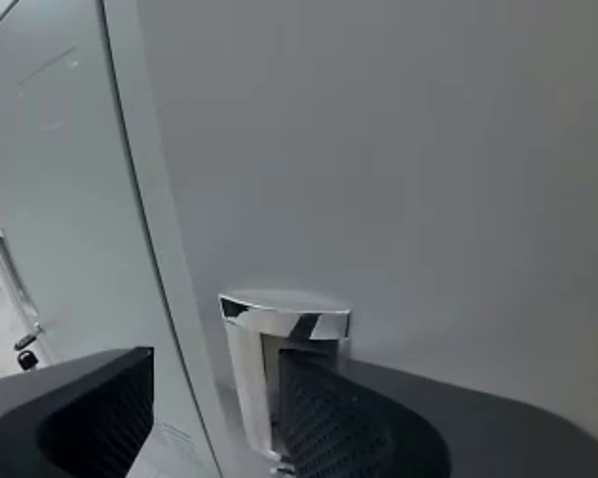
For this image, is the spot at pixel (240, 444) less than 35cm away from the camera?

Yes.

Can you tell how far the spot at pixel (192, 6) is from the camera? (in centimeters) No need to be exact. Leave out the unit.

7

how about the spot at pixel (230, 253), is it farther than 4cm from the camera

Yes.

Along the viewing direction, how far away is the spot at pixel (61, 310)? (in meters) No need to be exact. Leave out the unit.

0.18

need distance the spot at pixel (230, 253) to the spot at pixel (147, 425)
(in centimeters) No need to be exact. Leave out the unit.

7

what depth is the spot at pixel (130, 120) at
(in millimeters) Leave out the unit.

89

